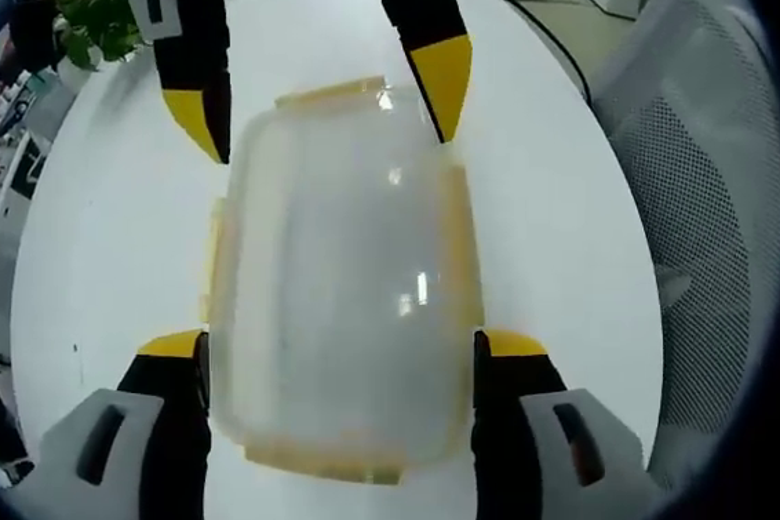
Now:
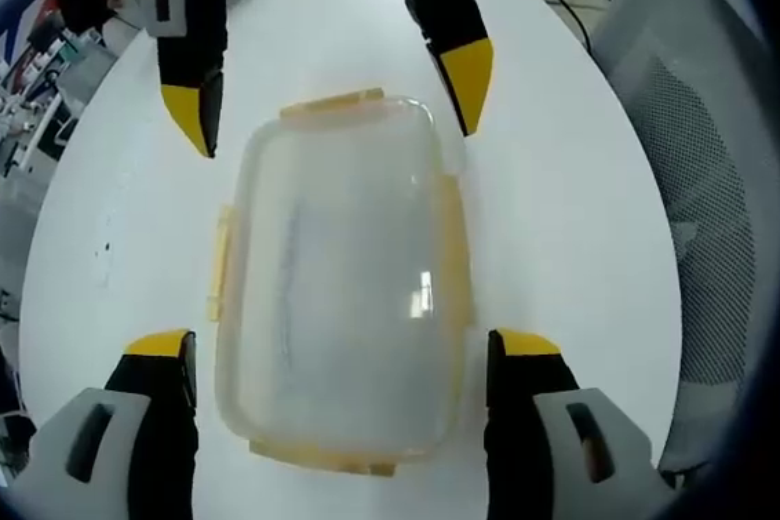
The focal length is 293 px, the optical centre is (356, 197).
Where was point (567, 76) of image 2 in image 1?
[564, 157]
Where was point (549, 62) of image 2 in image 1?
[541, 137]
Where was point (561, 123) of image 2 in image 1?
[553, 239]
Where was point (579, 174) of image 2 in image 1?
[567, 311]
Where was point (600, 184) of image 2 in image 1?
[591, 317]
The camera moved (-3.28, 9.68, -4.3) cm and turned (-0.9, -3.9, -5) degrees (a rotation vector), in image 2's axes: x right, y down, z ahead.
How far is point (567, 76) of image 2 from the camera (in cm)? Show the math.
Same point in image 1: (564, 157)
Lens distortion: too large to triangulate
Estimated depth ≈ 20.7 cm
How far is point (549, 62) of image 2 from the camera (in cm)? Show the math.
Same point in image 1: (541, 137)
Lens distortion: too large to triangulate
Estimated depth ≈ 21.9 cm
